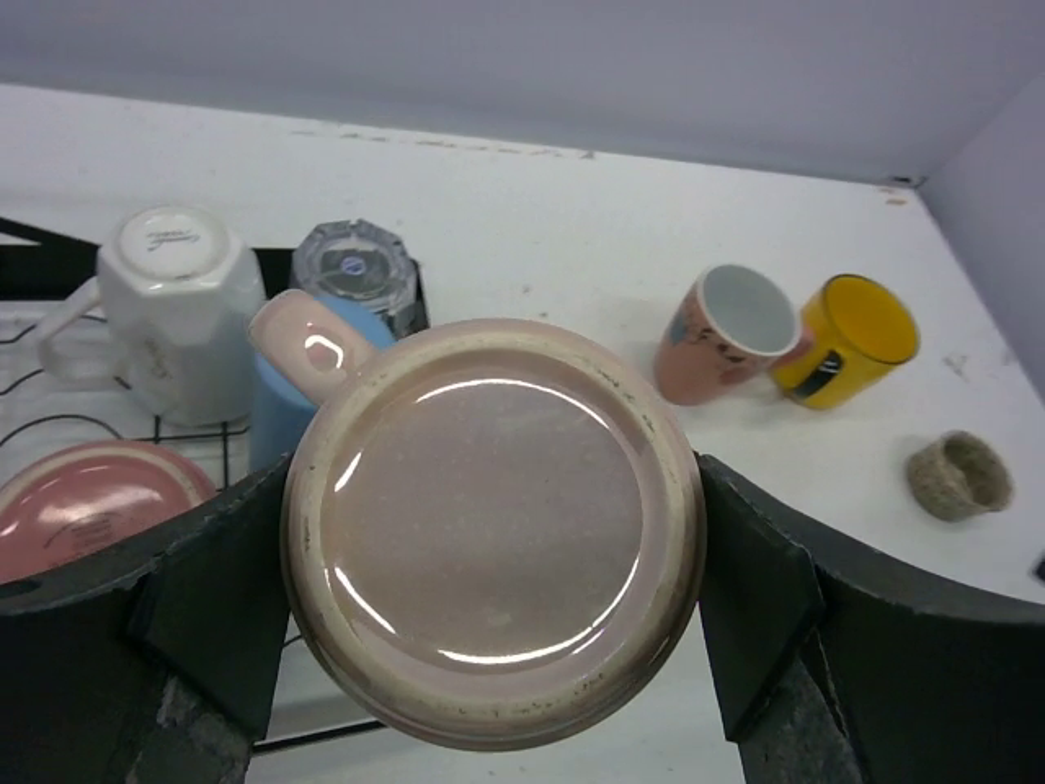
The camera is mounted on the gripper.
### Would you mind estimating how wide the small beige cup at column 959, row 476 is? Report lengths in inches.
around 3.2 in

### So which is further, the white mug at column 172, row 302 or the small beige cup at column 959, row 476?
the small beige cup

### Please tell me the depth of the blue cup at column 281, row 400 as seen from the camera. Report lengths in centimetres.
around 26.3 cm

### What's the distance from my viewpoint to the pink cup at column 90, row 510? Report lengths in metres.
around 0.231 m

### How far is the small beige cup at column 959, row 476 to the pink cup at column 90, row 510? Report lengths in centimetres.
around 61.9 cm

